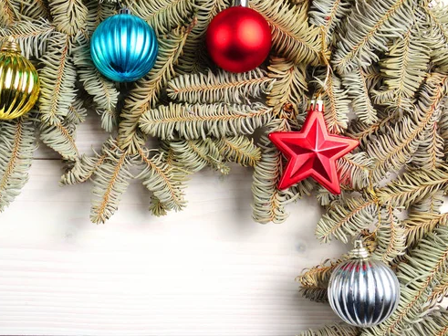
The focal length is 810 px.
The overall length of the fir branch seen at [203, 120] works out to 113 mm.
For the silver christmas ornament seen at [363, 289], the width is 62 mm.
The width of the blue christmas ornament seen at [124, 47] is 59 mm.
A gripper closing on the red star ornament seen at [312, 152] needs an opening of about 66 mm.
